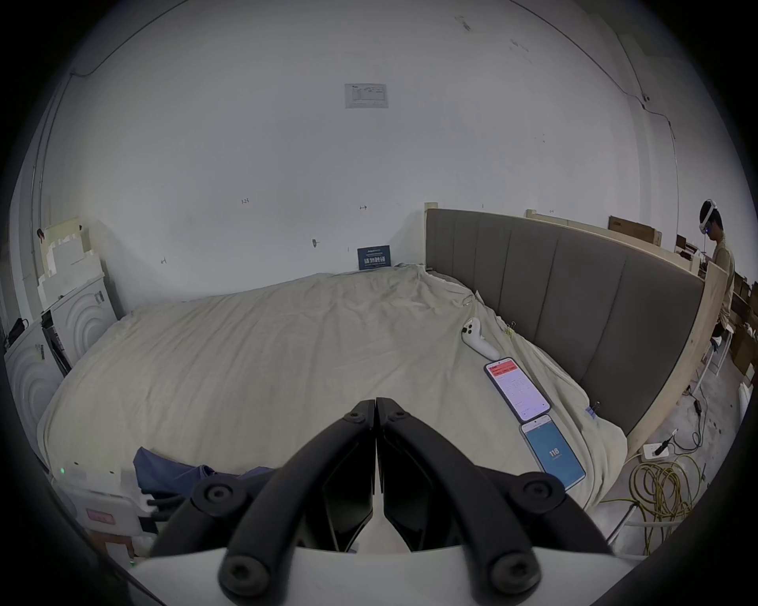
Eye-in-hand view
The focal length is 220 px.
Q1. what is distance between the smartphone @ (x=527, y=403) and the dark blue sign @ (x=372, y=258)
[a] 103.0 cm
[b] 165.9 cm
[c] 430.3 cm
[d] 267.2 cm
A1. [a]

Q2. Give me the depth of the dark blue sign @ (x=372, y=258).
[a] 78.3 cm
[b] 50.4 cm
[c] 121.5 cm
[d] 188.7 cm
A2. [c]

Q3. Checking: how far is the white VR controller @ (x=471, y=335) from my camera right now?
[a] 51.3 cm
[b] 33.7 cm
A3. [a]

